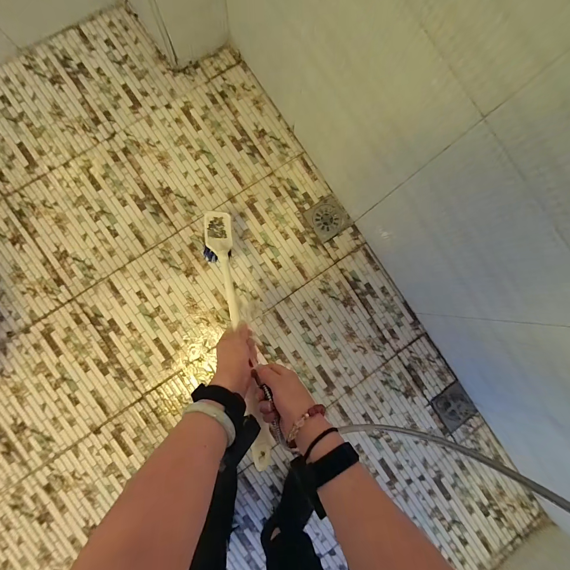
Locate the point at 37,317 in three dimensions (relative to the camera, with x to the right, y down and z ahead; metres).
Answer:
(-0.617, 0.082, 0.695)

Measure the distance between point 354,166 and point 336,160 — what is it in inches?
2.46

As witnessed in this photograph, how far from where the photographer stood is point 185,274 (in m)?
0.726

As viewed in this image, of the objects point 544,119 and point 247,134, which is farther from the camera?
point 247,134

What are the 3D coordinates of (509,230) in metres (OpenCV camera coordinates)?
(0.305, -0.074, 0.378)

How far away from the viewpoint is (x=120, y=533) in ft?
0.689

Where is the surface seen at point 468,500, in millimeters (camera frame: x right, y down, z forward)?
(499, 587, 758)

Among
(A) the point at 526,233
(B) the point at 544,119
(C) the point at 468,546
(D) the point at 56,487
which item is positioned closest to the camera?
(B) the point at 544,119

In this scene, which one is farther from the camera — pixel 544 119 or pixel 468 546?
pixel 468 546

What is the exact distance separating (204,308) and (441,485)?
798 mm

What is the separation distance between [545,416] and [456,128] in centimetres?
56.6

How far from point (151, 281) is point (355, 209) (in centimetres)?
56.3

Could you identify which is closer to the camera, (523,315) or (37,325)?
(523,315)

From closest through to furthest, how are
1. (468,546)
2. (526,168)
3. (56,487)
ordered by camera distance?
1. (526,168)
2. (56,487)
3. (468,546)

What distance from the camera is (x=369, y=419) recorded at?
0.746m

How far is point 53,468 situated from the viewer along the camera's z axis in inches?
26.57

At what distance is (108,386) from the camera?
69.3 cm

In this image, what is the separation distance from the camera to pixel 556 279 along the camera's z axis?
0.368 m

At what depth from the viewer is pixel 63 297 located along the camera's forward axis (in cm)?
70.3

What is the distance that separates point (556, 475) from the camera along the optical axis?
2.031 feet

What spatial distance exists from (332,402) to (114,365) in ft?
1.859

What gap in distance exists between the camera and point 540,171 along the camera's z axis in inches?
12.20

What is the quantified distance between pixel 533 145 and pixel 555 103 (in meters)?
0.045
